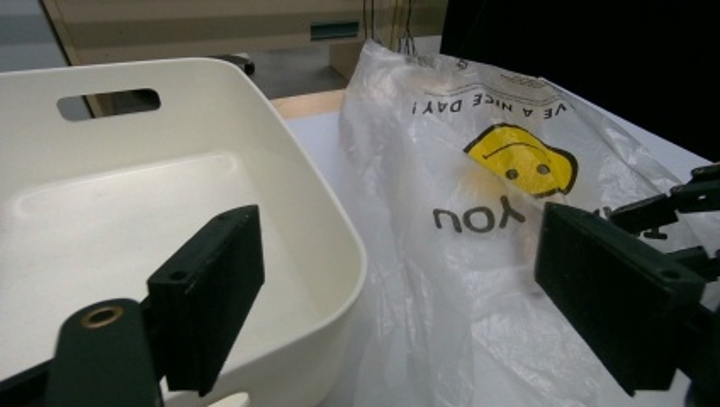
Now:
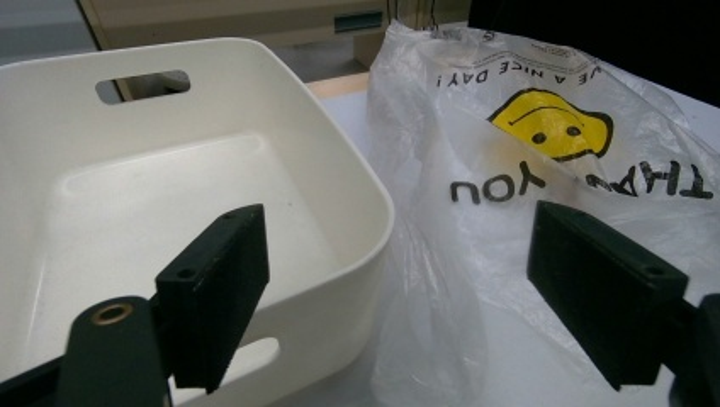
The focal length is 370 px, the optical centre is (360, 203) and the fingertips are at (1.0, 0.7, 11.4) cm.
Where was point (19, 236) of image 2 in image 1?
out of view
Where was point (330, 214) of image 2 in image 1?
[304, 246]
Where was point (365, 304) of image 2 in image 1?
[339, 351]
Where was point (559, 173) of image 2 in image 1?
[535, 210]
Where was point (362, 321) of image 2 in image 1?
[334, 365]
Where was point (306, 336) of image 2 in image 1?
[278, 387]
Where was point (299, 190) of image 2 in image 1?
[272, 216]
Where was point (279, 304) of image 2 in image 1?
[252, 363]
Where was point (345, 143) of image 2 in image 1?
[314, 173]
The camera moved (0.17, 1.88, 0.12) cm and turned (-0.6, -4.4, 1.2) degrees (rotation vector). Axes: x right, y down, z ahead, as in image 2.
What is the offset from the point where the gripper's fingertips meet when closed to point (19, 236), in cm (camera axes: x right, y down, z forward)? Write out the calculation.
Same point in image 1: out of view, so can't triangulate
Depth by eye ≈ 24.0 cm
Right of the camera ≈ -22.4 cm
Down from the camera ≈ 2.2 cm
From the fingertips = (right, down, depth) - fingertips = (-22.4, 2.2, 24.0) - (1.0, 0.7, 11.4) = (-23.4, 1.5, 12.6) cm
Would the fingertips close on that exact spot? no
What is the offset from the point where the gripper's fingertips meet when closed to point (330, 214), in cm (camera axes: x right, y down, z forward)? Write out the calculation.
Same point in image 1: (304, 246)
Lens distortion: small
Without the rotation = (304, 246) rotated by (0.6, 4.4, -1.2) degrees = (334, 243)
Disparity in y = 243 - 214 = 29 px
Pixels from centre = 243 - 203 = 40 px
Depth = (focal length × move down - pixels from centre × move ahead) / disparity = (370 × 1.88 - 40 × 0.12) / 29 = (695.6 - 4.8) / 29 = 690.8 / 29 = 23.8 cm
Right of the camera = (x - centre x) × depth / focal length = (330 - 360) × 23.8 / 370 = -1.9 cm
Down from the camera = (y - centre y) × depth / focal length = (214 - 203) × 23.8 / 370 = 0.7 cm
From the fingertips = (right, down, depth) - fingertips = (-1.9, 0.7, 23.8) - (1.0, 0.7, 11.4) = (-2.9, 0.0, 12.4) cm
Would the fingertips close on that exact spot? no
